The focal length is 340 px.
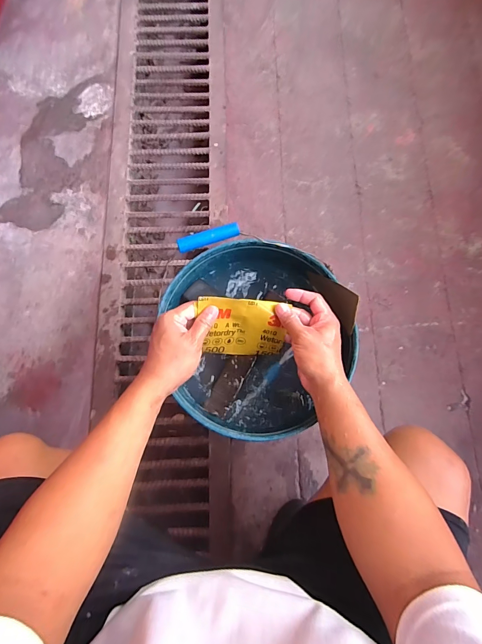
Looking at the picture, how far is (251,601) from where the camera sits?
13.64 inches

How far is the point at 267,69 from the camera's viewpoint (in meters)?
1.04

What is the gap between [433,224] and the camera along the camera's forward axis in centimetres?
92.7

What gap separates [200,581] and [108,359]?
566 mm

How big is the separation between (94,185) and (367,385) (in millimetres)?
900

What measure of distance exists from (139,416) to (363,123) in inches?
40.32

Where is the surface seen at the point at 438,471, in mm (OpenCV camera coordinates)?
(254, 192, 439)

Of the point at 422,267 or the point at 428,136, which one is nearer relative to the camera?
the point at 422,267

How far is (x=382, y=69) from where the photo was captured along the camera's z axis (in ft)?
3.48

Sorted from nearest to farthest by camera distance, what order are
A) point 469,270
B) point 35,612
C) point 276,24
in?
1. point 35,612
2. point 469,270
3. point 276,24

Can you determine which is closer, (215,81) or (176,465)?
(176,465)

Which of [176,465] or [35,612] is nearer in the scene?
[35,612]

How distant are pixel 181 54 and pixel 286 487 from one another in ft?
4.78

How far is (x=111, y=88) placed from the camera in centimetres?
103.2

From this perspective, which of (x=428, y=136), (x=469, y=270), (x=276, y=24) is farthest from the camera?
(x=276, y=24)

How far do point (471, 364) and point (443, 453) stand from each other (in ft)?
1.62

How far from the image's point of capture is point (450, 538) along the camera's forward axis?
1.139 ft

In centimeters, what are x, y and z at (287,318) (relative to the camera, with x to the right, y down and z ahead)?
(6.7, -0.5, 48.4)

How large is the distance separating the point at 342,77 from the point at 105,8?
0.80 metres

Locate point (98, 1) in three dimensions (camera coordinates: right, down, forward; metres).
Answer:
(-0.469, -1.052, 1.121)

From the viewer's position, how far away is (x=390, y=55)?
42.18 inches

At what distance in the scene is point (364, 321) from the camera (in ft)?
2.75

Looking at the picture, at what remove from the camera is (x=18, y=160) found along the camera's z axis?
3.219 feet
